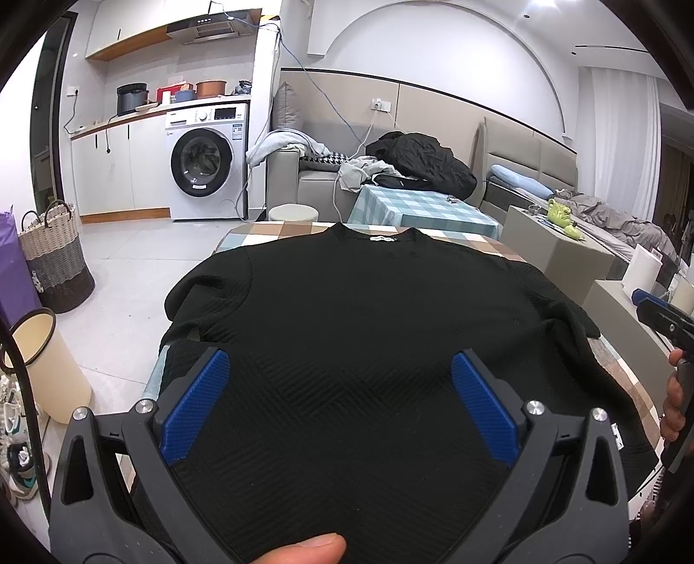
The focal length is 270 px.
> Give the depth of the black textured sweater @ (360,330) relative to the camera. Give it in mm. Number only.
383
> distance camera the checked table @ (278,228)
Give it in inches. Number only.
28
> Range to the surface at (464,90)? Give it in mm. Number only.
2419
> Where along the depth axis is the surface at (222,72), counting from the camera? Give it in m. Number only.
2.08
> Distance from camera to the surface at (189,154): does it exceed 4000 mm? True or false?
false
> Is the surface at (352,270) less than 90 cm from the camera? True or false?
true
